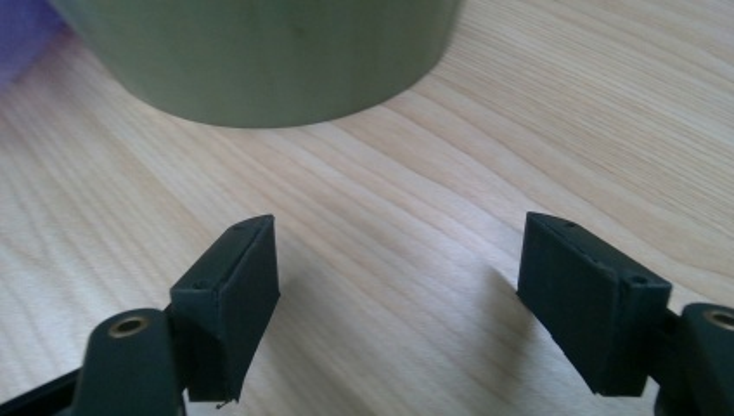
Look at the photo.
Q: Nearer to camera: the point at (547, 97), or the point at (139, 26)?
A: the point at (139, 26)
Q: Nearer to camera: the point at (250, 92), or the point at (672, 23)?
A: the point at (250, 92)
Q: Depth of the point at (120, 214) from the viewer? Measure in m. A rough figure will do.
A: 0.12 m
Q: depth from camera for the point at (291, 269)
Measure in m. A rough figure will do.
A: 0.11 m
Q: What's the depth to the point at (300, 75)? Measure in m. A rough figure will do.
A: 0.12 m
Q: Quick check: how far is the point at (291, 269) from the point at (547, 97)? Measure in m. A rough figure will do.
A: 0.12 m
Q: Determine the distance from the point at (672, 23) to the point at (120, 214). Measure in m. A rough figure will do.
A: 0.25 m
